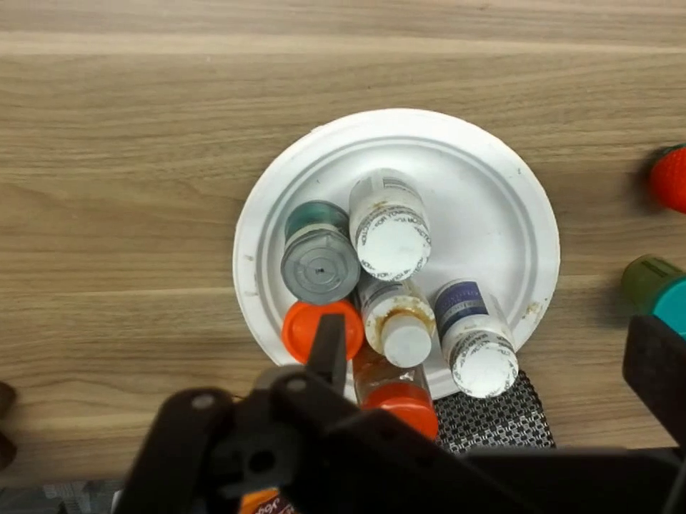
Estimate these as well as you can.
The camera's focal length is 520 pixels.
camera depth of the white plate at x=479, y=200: 34.9 centimetres
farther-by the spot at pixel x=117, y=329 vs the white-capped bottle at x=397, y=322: 10.6 centimetres
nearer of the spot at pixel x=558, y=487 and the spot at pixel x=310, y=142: the spot at pixel x=558, y=487
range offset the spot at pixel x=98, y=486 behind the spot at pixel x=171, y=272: 7.4 centimetres
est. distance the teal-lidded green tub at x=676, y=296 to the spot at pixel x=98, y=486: 46.2 centimetres
